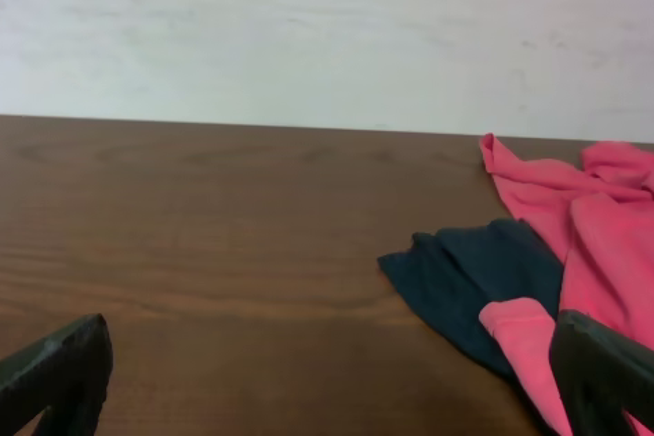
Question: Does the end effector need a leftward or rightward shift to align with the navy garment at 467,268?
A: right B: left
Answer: A

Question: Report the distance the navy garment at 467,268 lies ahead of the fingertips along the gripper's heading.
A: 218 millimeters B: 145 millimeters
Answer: A

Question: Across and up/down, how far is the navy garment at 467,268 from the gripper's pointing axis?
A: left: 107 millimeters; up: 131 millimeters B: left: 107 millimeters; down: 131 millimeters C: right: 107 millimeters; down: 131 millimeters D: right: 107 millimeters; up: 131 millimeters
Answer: C

